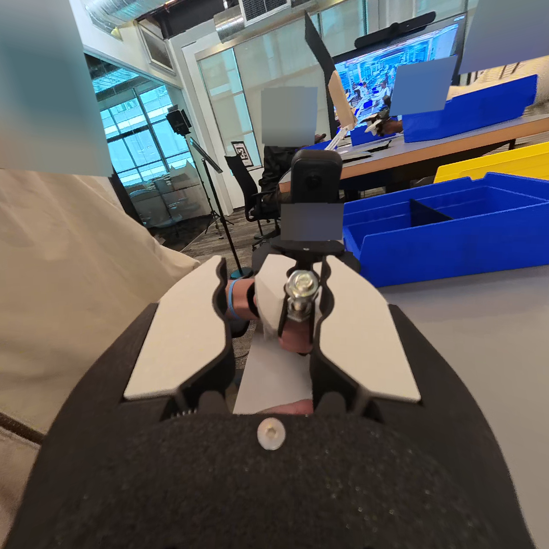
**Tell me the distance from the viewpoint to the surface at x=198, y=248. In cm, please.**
~347.9 centimetres.

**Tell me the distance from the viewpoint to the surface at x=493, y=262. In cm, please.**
~34.2 centimetres.

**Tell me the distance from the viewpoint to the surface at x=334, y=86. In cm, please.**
~106.5 centimetres.

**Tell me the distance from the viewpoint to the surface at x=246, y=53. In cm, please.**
~408.5 centimetres.

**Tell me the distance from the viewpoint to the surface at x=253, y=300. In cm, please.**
~32.1 centimetres.

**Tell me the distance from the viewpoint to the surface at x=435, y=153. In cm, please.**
~63.7 centimetres.

